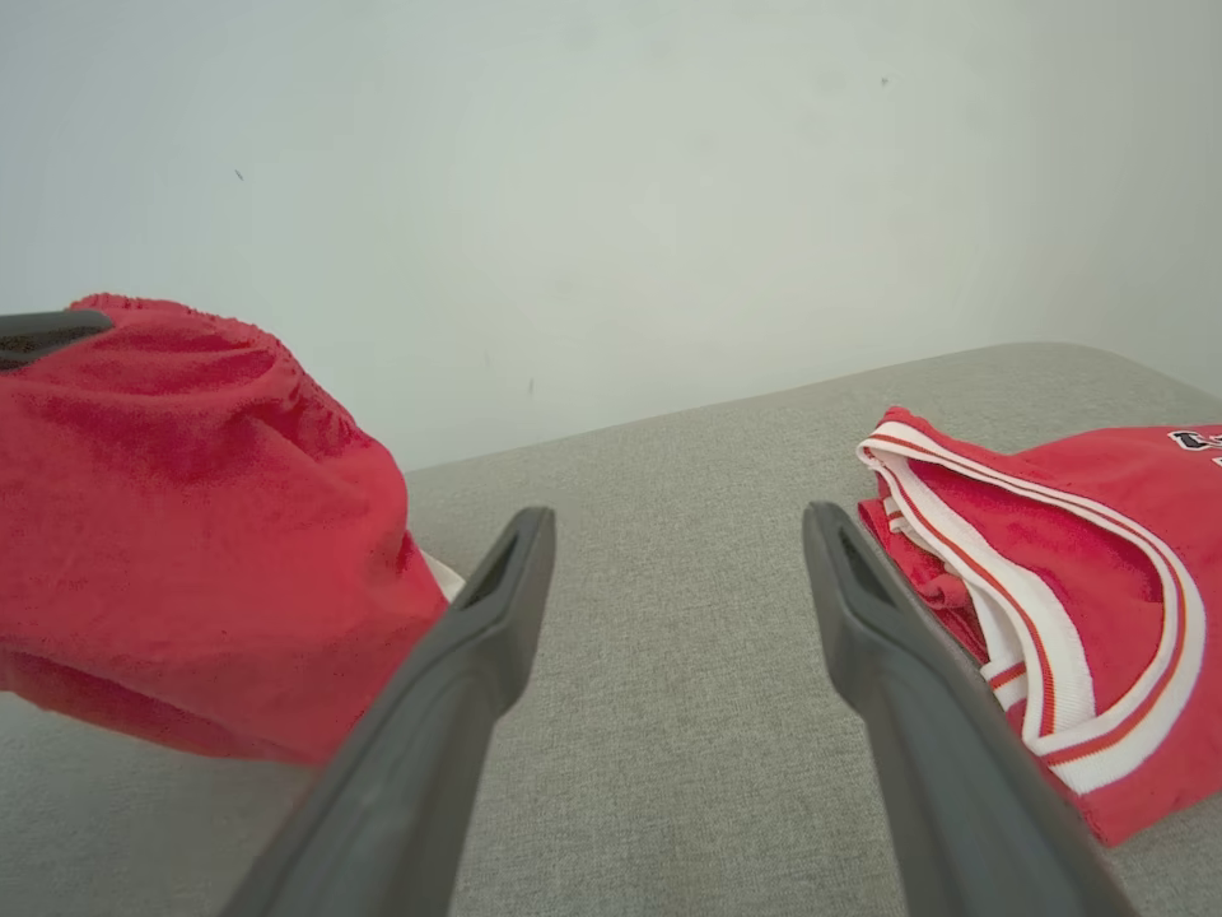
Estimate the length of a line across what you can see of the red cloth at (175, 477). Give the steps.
Actual size ≈ 13.7 cm
Opposite edges: (102, 725), (222, 319)
Size in the image = √((222 - 102)² + (725 - 319)²) = 423 px
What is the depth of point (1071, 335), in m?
0.635
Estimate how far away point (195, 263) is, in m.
0.563
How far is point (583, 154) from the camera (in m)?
0.542
